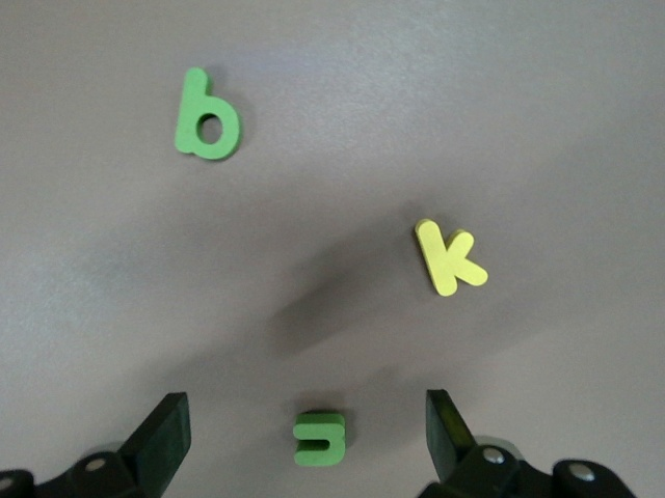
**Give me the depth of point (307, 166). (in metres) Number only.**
0.165

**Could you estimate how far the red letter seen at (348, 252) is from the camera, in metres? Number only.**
not in the image

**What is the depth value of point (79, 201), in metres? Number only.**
0.168

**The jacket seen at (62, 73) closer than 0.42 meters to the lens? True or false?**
no jacket in this image

